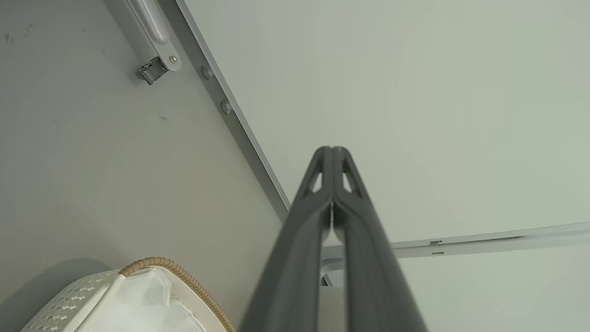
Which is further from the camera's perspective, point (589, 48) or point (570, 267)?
point (570, 267)

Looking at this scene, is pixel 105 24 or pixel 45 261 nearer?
pixel 45 261

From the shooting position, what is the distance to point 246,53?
0.60m

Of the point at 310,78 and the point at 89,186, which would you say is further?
the point at 310,78

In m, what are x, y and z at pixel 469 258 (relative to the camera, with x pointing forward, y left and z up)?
(0.816, -0.507, -0.273)

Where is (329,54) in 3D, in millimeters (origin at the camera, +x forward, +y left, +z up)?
(559, -69, 223)

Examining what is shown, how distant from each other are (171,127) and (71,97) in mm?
181

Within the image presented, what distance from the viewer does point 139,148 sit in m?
0.53

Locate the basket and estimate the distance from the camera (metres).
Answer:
(65, 313), 0.323 metres

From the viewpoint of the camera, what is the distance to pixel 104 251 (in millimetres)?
459

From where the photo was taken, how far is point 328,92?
24.04 inches

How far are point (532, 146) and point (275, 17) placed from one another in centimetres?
60.5

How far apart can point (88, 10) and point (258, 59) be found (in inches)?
11.62

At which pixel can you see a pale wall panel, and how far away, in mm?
[475,85], 521 mm

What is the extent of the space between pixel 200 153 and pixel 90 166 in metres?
0.23

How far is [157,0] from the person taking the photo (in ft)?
1.94

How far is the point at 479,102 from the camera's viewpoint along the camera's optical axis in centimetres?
54.0

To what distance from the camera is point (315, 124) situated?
667 mm

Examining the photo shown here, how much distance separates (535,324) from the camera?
0.92 meters
